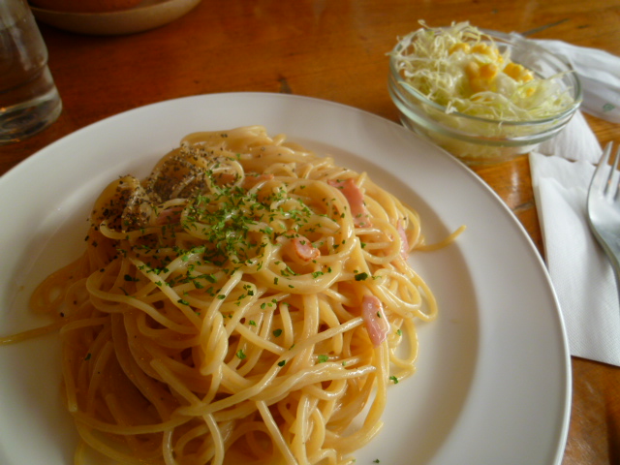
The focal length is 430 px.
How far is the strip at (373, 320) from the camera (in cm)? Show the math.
Edge pixels: (367, 295), (383, 341)
True size ≈ 2.0 cm
Size in the image = sqrt((383 - 367)^2 + (341 - 295)^2) = 49 px
Depth = focal length * true size / size in the image = 430 * 2.0 / 49 = 17.6 cm
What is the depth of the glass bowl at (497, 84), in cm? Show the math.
Edge pixels: (389, 92), (582, 92)
True size ≈ 13.2 cm
Size in the image = 582 - 389 = 193 px
Depth = focal length * true size / size in the image = 430 * 13.2 / 193 = 29.4 cm
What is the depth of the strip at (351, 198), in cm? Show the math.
Edge pixels: (341, 181), (369, 226)
True size ≈ 2.6 cm
Size in the image = sqrt((369 - 341)^2 + (226 - 181)^2) = 53 px
Depth = focal length * true size / size in the image = 430 * 2.6 / 53 = 21.1 cm
